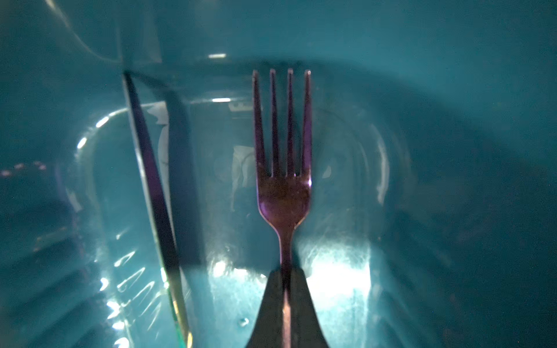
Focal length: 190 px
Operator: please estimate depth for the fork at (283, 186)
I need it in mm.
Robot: around 82 millimetres
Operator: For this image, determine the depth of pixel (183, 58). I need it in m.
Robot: around 0.067 metres
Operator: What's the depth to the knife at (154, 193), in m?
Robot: around 0.083 metres
